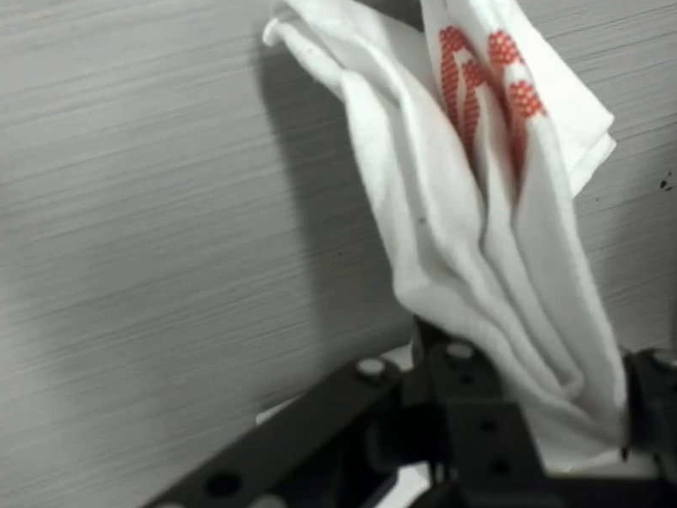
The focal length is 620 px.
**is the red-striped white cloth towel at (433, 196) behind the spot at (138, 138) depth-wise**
no

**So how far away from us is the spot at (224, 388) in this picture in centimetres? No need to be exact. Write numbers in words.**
twenty-eight centimetres

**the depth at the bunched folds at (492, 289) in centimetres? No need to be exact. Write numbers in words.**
thirteen centimetres

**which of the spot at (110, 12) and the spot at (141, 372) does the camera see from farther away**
the spot at (141, 372)

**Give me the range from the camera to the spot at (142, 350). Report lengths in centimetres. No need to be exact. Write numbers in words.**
twenty-six centimetres

